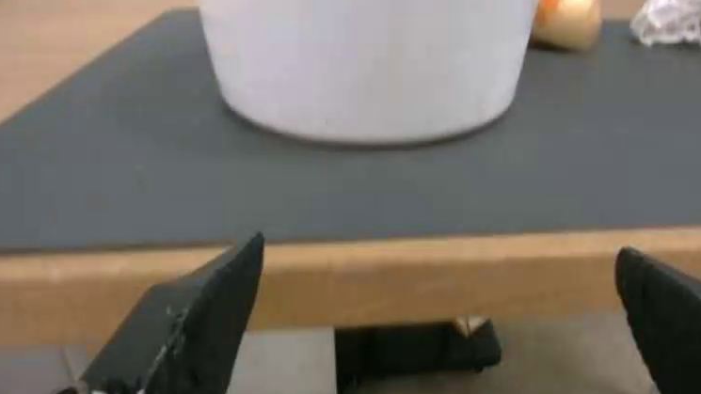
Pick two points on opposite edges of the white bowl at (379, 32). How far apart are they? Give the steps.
True size ≈ 17.2 cm
Endpoints: (205, 32), (529, 32)
Size in the image = 529 - 205 = 324 px
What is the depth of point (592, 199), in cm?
21.2
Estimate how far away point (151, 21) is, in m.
0.456
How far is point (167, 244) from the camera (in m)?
0.177
